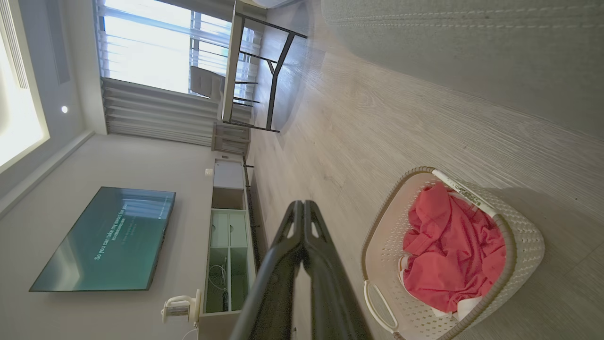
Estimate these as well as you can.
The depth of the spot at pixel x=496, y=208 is 1.0 feet.
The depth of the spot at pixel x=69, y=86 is 10.4 feet.
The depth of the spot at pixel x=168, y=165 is 11.7 feet.
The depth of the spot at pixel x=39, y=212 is 7.6 feet.
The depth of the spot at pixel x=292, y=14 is 6.7 feet.
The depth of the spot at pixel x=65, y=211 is 7.9 feet.
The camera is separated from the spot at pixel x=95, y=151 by 11.0 feet.
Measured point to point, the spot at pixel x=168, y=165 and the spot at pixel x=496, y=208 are 13.1 feet apart.
